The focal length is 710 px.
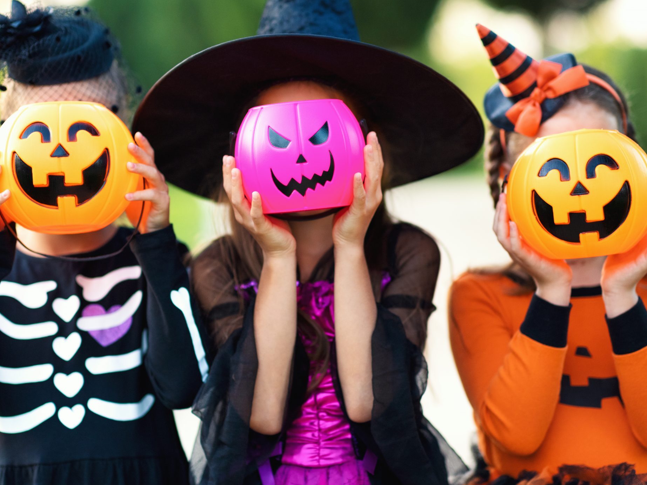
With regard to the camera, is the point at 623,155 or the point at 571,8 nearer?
the point at 623,155

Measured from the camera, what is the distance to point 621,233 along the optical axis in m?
2.41

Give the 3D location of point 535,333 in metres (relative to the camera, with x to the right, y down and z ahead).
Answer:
(0.77, 0.33, 2.61)

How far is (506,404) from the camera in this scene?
265cm

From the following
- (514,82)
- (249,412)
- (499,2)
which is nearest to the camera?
(249,412)

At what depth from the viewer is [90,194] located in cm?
237

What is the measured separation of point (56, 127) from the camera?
2.37 m

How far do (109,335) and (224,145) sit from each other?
93 centimetres

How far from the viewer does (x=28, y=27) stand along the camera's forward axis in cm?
268

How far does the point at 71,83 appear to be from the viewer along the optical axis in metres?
2.74

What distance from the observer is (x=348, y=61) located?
2.54 m

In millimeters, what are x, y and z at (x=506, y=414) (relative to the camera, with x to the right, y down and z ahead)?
(674, 634, 2647)

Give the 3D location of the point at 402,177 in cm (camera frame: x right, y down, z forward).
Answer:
(36, -29, 320)

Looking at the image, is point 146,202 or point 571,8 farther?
point 571,8

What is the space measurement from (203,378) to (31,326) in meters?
0.69

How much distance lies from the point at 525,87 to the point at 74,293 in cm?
196

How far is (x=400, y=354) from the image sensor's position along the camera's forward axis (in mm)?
2470

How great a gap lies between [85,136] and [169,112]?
18.1 inches

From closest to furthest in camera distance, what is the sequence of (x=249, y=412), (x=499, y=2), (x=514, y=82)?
(x=249, y=412) → (x=514, y=82) → (x=499, y=2)

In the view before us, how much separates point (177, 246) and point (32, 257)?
0.60m

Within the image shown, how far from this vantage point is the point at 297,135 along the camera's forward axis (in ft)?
7.79

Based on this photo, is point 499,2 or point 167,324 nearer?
point 167,324

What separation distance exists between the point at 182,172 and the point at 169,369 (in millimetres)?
946
